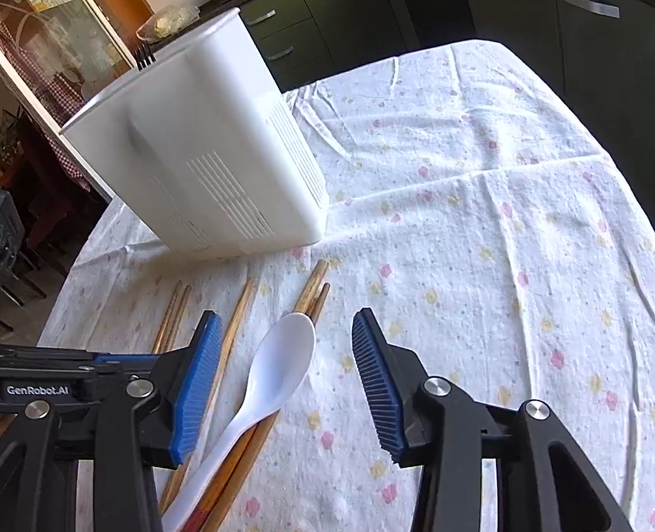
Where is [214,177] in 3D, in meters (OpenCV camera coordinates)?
(-0.068, -0.053, 0.202)

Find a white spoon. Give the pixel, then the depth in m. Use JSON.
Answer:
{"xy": [280, 362], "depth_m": 0.189}

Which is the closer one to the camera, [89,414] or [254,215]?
[89,414]

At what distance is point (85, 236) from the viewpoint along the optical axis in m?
2.12

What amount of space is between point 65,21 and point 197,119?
1.57 meters

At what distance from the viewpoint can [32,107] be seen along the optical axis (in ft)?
2.41

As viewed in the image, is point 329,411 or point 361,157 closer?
point 329,411

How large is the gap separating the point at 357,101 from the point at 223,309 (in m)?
0.26

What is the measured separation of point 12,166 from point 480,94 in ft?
8.03

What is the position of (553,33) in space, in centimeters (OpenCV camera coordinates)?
(45.6, -42.2, 46.5)

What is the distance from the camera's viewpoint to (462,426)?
0.07 meters

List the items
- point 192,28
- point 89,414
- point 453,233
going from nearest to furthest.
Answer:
point 89,414 → point 453,233 → point 192,28

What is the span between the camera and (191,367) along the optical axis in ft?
0.28

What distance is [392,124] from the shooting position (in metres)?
0.30

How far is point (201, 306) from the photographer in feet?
0.84

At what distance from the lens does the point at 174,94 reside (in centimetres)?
15.3

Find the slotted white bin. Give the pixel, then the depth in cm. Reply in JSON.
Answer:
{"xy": [200, 161], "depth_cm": 19.2}

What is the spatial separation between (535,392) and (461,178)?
151 mm

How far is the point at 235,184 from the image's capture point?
0.676ft
